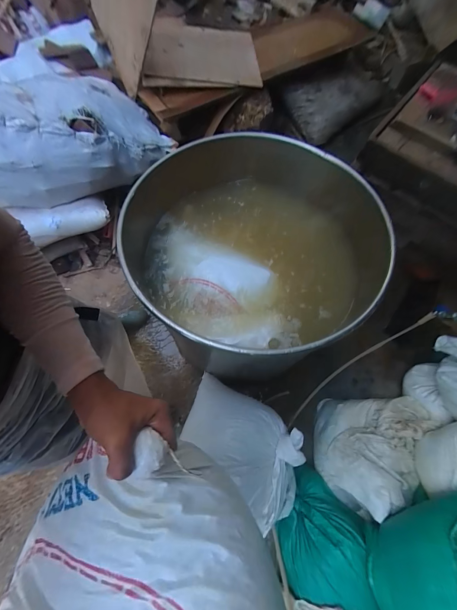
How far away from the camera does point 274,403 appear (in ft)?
4.09

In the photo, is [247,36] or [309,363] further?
[247,36]

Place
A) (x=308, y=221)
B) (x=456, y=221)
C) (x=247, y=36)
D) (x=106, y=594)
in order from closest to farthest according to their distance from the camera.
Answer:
(x=106, y=594), (x=456, y=221), (x=308, y=221), (x=247, y=36)

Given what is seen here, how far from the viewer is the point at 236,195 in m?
1.04

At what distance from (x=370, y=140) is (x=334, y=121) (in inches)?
49.56

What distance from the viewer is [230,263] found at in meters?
0.91

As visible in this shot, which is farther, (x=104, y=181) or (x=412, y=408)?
(x=104, y=181)

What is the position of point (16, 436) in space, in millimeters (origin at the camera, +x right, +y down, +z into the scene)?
(-354, 220, 428)

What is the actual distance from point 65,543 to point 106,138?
1.39 m

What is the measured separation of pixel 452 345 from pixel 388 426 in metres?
0.39

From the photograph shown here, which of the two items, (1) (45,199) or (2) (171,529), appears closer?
(2) (171,529)

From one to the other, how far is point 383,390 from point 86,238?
1.80 metres

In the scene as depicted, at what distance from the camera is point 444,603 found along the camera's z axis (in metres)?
0.66

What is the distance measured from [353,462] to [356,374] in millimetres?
395

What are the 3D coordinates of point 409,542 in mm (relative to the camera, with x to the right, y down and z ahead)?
(564, 740, 796)

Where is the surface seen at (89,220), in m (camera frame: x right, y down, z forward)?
(-0.701, -0.424, 1.288)

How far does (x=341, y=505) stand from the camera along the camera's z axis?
99.7 cm

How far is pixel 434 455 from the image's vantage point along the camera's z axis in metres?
0.92

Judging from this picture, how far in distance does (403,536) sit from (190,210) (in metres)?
1.36

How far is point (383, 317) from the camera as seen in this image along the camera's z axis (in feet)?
4.41

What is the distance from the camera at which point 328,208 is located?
0.95m

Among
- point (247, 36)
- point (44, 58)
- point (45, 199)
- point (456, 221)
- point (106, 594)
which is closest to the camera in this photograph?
point (106, 594)

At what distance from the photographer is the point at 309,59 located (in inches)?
61.15
